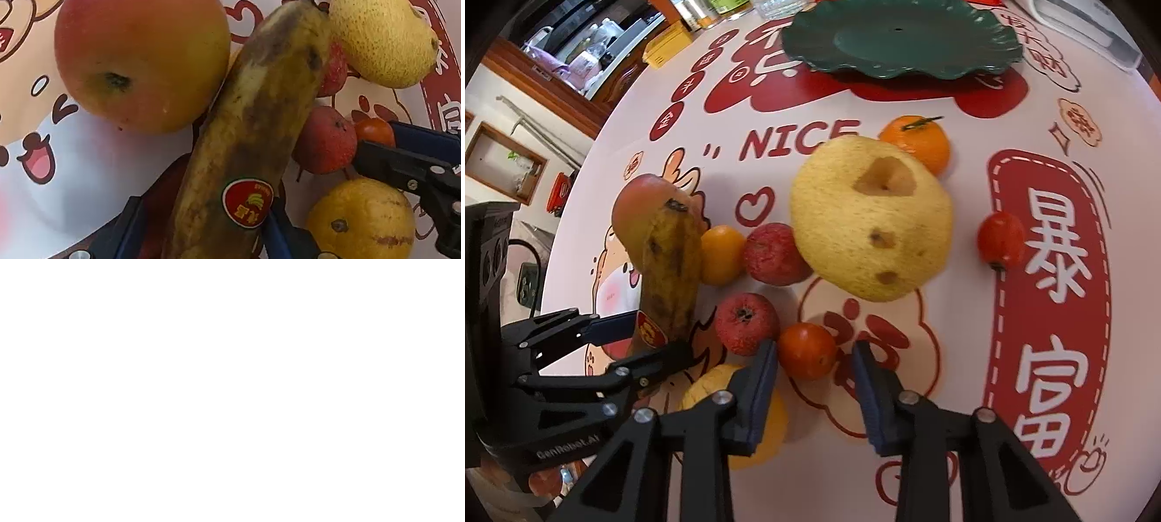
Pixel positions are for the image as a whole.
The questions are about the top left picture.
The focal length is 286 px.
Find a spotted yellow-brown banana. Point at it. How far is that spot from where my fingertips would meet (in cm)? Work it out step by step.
Where the fingertips would meet: at (198, 207), depth ≈ 13.1 cm
Spotted yellow-brown banana: at (242, 143), depth ≈ 9.3 cm
Forward = object depth − fingertip depth = 9.3 − 13.1 = -3.8 cm
Right of the fingertips ≈ 1.4 cm
Down from the fingertips ≈ -3.1 cm
Straight-line distance = √(forward² + right² + down²) = √((-3.8)² + 1.4² + (-3.1)²) = 5.1 cm
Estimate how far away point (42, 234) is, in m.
0.115
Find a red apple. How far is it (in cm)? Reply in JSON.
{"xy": [141, 46], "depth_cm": 8.1}
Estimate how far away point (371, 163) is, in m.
0.121
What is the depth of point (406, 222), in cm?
9.8
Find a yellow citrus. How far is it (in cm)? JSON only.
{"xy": [361, 227], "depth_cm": 10.1}
